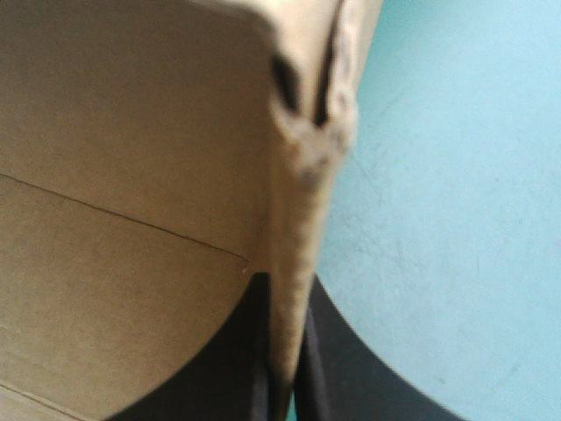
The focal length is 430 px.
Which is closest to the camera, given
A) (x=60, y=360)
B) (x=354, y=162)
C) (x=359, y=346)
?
(x=359, y=346)

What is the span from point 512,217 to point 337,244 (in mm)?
100

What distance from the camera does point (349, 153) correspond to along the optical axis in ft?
0.782

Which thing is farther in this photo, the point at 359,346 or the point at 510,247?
the point at 510,247

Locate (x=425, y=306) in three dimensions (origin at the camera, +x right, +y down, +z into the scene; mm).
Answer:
(77, 61, 229)

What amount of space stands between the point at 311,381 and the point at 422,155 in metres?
0.214

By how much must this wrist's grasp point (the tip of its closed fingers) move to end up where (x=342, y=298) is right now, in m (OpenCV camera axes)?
(0.032, 0.026, 0.109)

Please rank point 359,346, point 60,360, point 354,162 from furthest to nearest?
point 354,162 > point 60,360 > point 359,346

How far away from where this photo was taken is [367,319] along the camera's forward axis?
227mm

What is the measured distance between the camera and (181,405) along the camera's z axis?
0.203 ft

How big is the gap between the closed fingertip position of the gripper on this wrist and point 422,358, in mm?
132

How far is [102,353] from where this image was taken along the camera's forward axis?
213mm

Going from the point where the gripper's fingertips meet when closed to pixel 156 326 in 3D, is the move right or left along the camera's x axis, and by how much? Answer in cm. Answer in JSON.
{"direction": "left", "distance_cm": 6.3}

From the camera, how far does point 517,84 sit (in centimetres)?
28.0

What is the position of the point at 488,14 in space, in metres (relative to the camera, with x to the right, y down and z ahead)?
(0.144, -0.121, 0.301)

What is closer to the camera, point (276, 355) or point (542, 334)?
point (276, 355)

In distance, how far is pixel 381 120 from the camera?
0.271 m

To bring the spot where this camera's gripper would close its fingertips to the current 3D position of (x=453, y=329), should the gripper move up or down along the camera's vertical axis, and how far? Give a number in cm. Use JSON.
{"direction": "down", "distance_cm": 4.0}

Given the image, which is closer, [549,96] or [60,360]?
[60,360]

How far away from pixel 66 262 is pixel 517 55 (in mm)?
304

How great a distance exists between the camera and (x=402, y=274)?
9.28 inches

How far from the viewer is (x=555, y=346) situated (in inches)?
8.72

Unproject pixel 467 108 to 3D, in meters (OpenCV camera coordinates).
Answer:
(0.118, -0.051, 0.274)

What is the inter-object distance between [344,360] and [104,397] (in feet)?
0.564

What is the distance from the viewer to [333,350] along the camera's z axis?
3.18 inches

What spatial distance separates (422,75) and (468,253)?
0.388 ft
